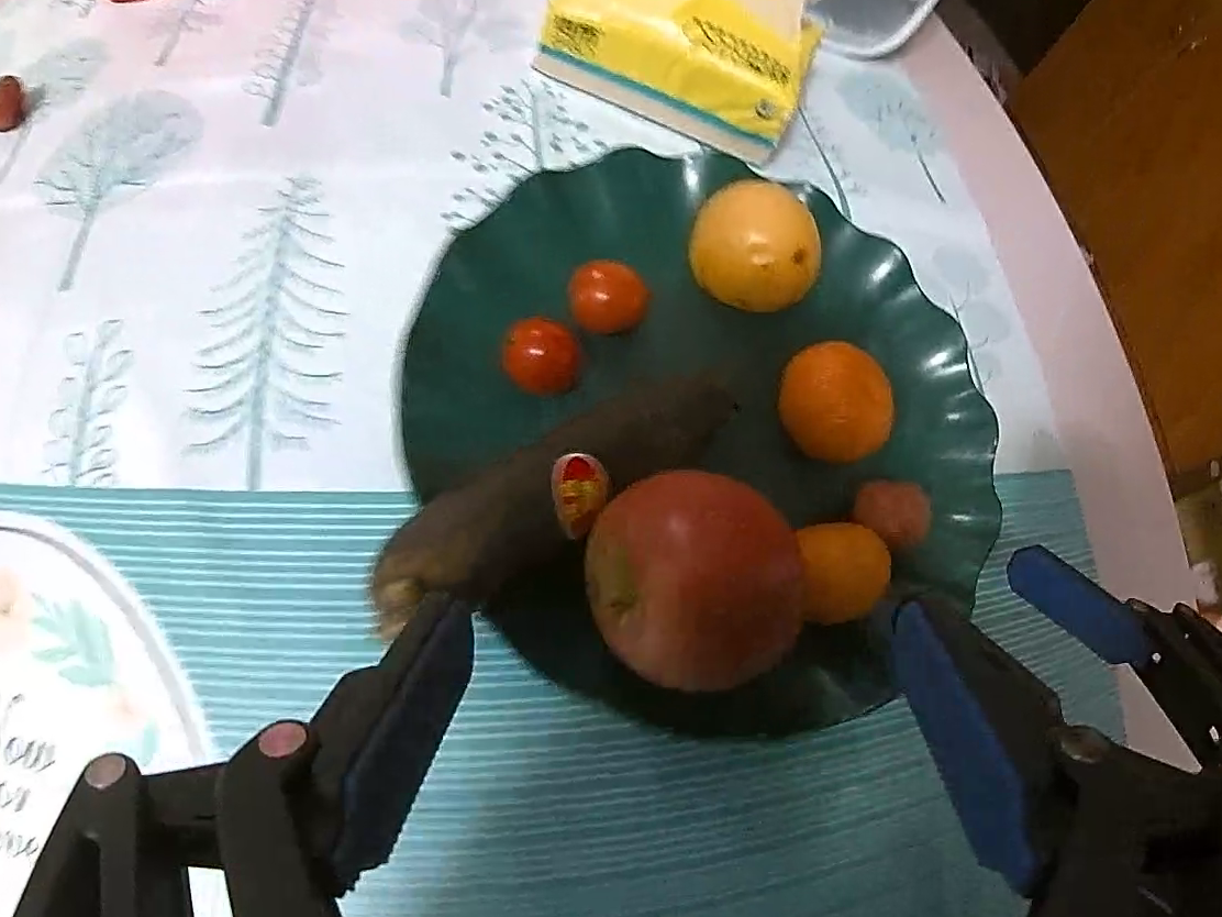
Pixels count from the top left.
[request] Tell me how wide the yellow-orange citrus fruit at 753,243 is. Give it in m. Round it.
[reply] 0.05 meters
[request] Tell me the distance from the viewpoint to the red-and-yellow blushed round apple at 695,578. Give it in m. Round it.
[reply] 0.17 meters
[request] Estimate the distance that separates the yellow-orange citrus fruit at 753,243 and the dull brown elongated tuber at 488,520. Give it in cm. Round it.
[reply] 15 centimeters
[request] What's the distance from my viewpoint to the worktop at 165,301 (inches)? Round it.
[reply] 8 inches
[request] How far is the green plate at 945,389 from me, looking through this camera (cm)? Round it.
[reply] 29 centimeters
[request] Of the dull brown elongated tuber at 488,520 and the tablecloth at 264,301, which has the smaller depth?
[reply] the dull brown elongated tuber
